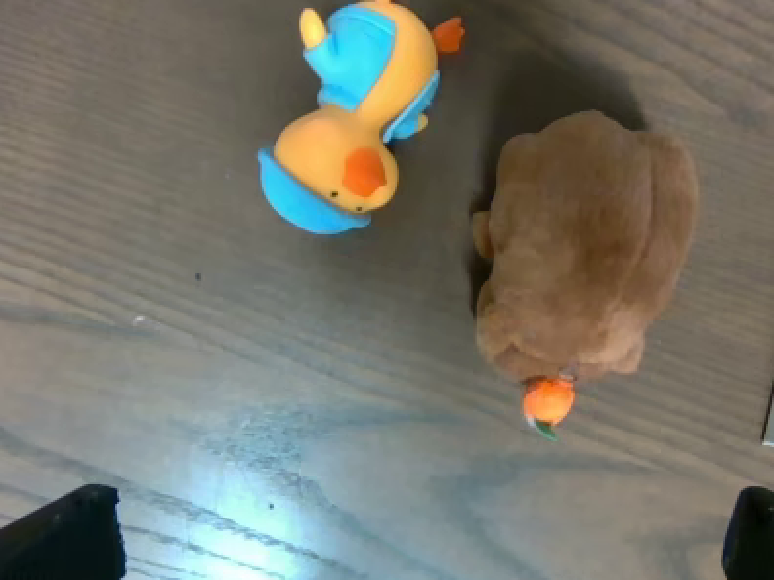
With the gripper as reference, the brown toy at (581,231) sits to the right.
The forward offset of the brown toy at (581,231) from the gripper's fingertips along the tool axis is 143 millimetres.
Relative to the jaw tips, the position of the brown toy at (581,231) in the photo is higher.
